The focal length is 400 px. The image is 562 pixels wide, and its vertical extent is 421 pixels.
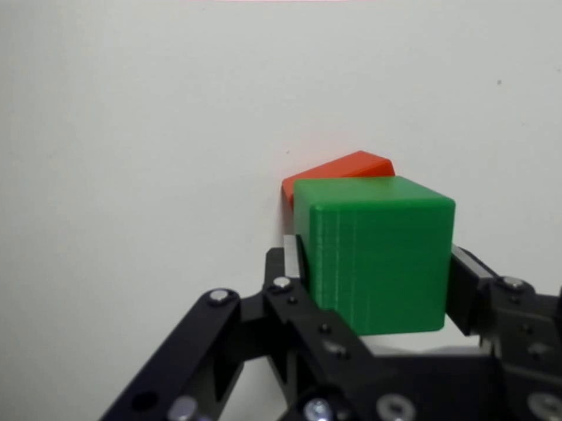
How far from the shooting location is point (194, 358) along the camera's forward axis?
0.303 feet

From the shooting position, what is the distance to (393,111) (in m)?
0.225

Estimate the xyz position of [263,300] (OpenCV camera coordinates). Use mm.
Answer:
(-6, 28, 125)

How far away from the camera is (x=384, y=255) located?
142 millimetres

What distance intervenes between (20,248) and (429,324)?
219 mm

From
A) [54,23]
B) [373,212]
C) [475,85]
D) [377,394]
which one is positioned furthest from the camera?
[475,85]

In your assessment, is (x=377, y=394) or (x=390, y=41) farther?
(x=390, y=41)

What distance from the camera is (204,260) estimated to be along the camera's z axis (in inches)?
9.37

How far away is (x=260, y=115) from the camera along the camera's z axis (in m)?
0.220

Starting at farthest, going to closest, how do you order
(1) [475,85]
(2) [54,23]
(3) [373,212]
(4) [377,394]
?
1. (1) [475,85]
2. (2) [54,23]
3. (3) [373,212]
4. (4) [377,394]

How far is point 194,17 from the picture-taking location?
20.6cm

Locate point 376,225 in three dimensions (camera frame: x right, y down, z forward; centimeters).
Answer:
(3.3, 0.5, 13.9)

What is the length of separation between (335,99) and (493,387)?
171mm

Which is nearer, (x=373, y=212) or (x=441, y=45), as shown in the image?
(x=373, y=212)

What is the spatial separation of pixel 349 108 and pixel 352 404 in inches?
7.03

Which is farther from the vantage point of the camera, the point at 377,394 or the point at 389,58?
the point at 389,58

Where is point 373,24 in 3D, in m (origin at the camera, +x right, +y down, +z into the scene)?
(0.050, -0.100, 0.213)

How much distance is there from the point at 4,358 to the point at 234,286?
14.5 cm

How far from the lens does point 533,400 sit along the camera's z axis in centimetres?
7.1

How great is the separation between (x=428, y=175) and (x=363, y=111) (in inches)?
2.15

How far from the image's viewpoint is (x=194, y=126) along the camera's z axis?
21.9 centimetres

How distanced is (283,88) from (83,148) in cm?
11.3

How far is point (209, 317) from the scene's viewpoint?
0.356ft
